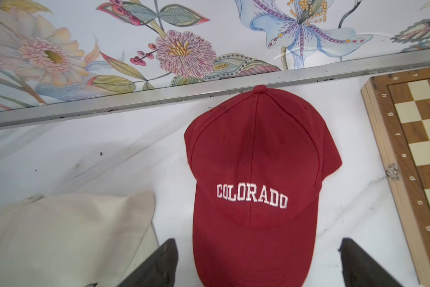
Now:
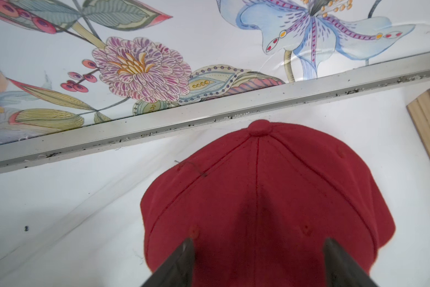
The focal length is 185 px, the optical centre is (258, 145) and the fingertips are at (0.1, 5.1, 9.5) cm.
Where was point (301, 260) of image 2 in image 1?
[277, 155]
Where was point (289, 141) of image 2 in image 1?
[275, 96]
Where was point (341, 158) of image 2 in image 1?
[305, 109]
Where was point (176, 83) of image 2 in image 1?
[204, 64]
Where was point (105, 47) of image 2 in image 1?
[165, 36]
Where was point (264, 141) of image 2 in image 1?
[261, 95]
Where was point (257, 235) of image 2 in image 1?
[254, 141]
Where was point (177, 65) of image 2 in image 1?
[207, 51]
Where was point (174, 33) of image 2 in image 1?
[210, 30]
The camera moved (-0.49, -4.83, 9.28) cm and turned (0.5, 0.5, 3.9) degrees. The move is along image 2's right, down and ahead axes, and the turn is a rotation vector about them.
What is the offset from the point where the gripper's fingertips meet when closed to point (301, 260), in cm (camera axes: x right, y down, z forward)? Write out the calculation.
Same point in image 1: (277, 155)
Lens distortion: small
Without the rotation = (277, 155) rotated by (-0.5, -0.5, -3.9) degrees = (276, 155)
Disparity in y = 155 - 260 = -105 px
Pixels from centre = 155 - 145 = 10 px
Depth = (focal length * move down - pixels from centre * move ahead) / disparity = (185 * (-4.83) - 10 * 9.28) / (-105) = (-893.55 - 92.8) / (-105) = -986.35 / (-105) = 9.4 cm
Right of the camera ~ 2.2 cm
Down from the camera ~ 5.5 cm
Offset = (right, down, depth) - fingertips = (2.2, 5.5, 9.4) - (0.1, 5.1, 9.5) = (2.1, 0.4, -0.1) cm
Between the fingers? maybe
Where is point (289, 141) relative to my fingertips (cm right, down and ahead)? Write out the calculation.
Same point in image 1: (275, 96)
Lens distortion: small, but non-square pixels can throw off triangulation
Estimated depth ~ 11.6 cm
Right of the camera = (x - centre x) * depth / focal length = (289 - 258) * 11.6 / 185 = 1.9 cm
Down from the camera = (y - centre y) * depth / focal length = (141 - 145) * 11.6 / 185 = -0.3 cm
Offset = (right, down, depth) - fingertips = (1.9, -0.3, 11.6) - (0.1, 5.1, 9.5) = (1.8, -5.4, 2.1) cm
Between the fingers? no
